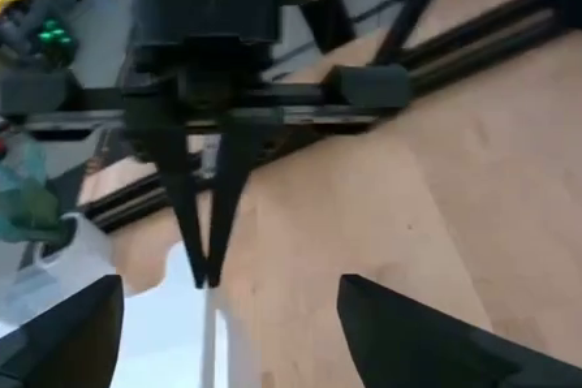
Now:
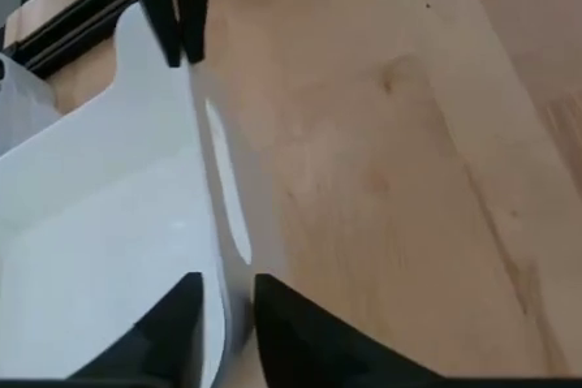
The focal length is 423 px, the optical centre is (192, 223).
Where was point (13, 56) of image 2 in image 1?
[86, 213]
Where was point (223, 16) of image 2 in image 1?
[254, 207]
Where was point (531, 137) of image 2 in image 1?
hidden
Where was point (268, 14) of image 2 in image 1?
[289, 212]
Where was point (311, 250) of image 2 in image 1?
out of view
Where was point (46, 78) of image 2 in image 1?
[109, 233]
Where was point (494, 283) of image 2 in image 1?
out of view
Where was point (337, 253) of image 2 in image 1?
out of view
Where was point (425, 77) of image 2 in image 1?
[406, 282]
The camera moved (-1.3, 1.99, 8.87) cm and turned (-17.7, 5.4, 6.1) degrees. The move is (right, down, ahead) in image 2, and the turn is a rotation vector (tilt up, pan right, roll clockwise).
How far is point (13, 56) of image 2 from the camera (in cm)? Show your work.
Match in image 1: (86, 213)
Lens distortion: small
Without the rotation = (86, 213) rotated by (17.7, -5.4, -6.1) degrees = (27, 90)
Shift in y = 90 - 56 = 34 px
Pixels from centre = 90 - 223 = -133 px
Depth = (focal length * move down - pixels from centre * move ahead) / shift = (423 * 1.99 - (-133) * 8.87) / 34 = (841.77 - (-1179.71)) / 34 = 2021.48 / 34 = 59.5 cm
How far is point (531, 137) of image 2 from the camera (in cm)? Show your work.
Match in image 1: hidden, so can't triangulate
Depth by eye ≈ 25.6 cm
